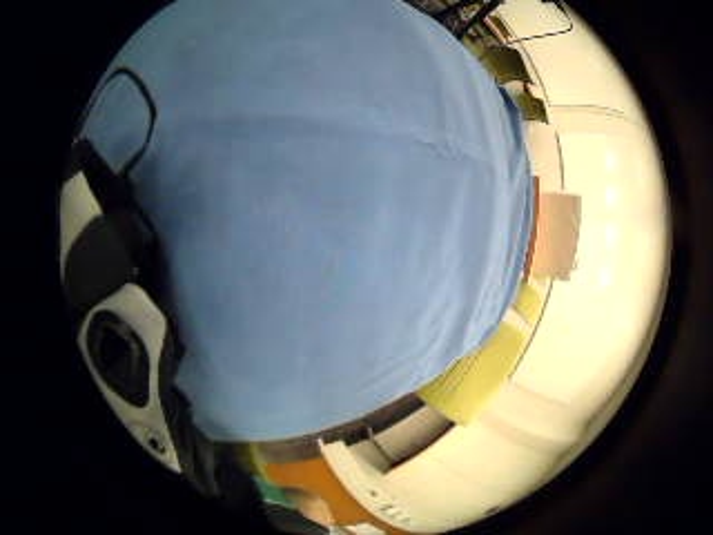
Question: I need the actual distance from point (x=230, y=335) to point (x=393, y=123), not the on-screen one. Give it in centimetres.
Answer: Straight line: 15 centimetres.

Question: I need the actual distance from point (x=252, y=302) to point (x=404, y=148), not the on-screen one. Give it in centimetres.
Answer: Straight line: 12 centimetres.

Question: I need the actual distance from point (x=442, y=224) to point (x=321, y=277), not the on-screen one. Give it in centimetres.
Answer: Straight line: 10 centimetres.

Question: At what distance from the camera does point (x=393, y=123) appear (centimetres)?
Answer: Somewhere near 8 centimetres.

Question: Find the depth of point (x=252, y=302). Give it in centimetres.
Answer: Its depth is about 7 centimetres.

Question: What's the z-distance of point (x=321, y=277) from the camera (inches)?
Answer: Point (x=321, y=277) sits about 3 inches away.

